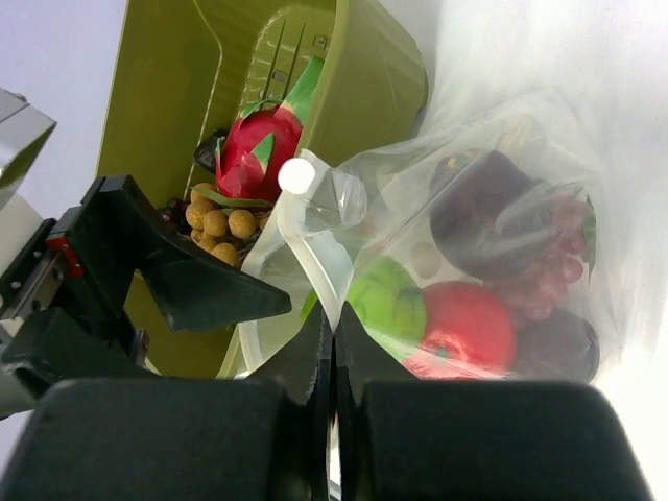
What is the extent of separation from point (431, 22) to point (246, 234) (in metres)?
0.257

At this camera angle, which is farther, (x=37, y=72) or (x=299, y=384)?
(x=37, y=72)

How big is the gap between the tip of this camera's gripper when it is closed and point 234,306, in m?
0.114

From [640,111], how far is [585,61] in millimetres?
56

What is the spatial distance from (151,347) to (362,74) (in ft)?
1.042

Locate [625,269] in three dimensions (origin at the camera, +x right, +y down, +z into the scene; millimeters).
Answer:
(210, 11, 295)

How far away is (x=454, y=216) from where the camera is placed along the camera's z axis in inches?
11.34

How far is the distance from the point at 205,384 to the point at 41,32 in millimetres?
742

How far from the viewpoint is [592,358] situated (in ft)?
0.996

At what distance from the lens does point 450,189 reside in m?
0.291

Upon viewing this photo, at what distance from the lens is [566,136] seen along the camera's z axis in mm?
309

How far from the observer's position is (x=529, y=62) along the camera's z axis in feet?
1.074

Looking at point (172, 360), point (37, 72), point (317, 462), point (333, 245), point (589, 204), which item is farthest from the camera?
point (37, 72)

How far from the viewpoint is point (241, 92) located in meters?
0.497

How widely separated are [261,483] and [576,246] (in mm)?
329

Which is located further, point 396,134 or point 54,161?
point 54,161

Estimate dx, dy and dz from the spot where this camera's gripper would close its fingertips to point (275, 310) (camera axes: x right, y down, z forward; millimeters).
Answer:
(-36, 14, 98)

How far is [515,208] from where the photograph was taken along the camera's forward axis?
303 mm

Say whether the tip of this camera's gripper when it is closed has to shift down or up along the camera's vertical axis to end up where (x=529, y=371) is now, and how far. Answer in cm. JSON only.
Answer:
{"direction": "down", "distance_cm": 6.1}

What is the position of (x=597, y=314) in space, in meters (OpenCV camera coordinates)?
(0.193, 0.044, 0.302)

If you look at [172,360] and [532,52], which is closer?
[532,52]

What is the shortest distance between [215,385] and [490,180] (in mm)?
304

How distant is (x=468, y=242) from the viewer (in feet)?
0.942

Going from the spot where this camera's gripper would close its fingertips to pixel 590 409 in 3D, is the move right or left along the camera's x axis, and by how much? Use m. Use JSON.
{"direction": "right", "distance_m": 0.022}

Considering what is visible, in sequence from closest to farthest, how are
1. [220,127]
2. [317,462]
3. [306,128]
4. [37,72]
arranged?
1. [317,462]
2. [306,128]
3. [220,127]
4. [37,72]

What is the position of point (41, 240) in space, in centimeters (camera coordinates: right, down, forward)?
(-12.0, -0.6, 16.4)

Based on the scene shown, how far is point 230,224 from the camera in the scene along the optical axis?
354 mm
